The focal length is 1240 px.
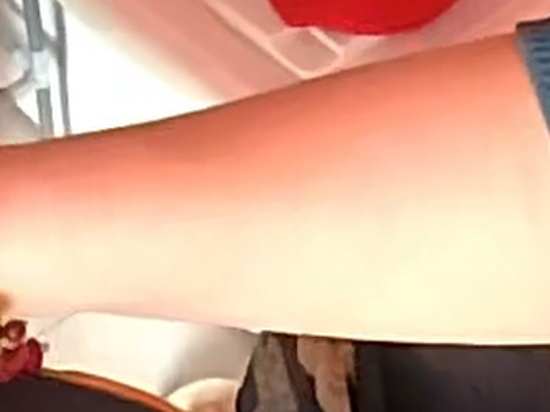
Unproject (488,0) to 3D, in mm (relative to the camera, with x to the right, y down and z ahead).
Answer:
(128, -123, 742)

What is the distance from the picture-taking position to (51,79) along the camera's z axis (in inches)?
32.09

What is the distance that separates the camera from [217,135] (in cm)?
33.9

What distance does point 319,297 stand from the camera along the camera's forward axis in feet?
1.117

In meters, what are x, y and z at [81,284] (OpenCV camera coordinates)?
(-0.050, 0.020, 0.318)

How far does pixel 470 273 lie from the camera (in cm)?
34.1

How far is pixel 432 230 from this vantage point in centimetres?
33.3

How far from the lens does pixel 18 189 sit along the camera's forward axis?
0.311 meters

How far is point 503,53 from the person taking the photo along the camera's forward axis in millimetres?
344

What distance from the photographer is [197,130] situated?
34.3cm

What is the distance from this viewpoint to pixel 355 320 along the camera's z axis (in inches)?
13.84

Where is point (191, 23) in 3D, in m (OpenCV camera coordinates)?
(-0.049, -0.106, 0.713)
